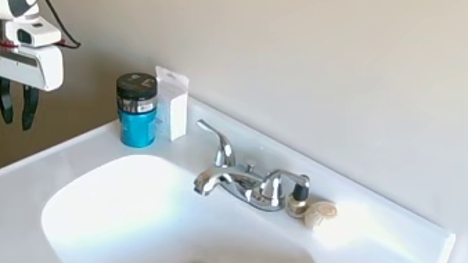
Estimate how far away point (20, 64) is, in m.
0.973
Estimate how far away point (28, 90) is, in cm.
99.4
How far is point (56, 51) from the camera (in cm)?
95.4
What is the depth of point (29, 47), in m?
0.935
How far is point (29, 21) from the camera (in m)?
0.943
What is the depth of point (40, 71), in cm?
95.0
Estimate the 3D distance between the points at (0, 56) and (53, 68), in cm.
11.9
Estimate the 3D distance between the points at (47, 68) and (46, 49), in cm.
3.4
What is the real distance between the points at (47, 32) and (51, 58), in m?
0.046
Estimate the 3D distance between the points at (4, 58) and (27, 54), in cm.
6.1
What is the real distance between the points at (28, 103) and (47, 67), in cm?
10.3
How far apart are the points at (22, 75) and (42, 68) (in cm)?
6.0
